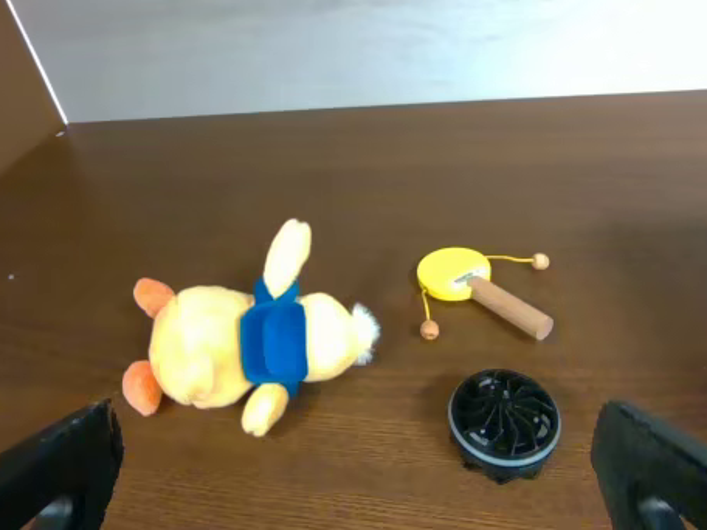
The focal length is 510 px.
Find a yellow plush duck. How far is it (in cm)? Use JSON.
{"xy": [276, 338], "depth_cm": 26.2}
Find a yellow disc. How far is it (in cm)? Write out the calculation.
Location: (448, 264)
Endpoints: (417, 274), (490, 274)
Span in the image = 490 - 417 = 73 px
Real span ~ 4.9 cm
Depth = focal length * real span / span in the image = 510 * 4.9 / 73 = 34.2 cm
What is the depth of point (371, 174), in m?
0.49
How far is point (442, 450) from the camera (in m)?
0.26
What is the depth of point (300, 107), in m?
0.64
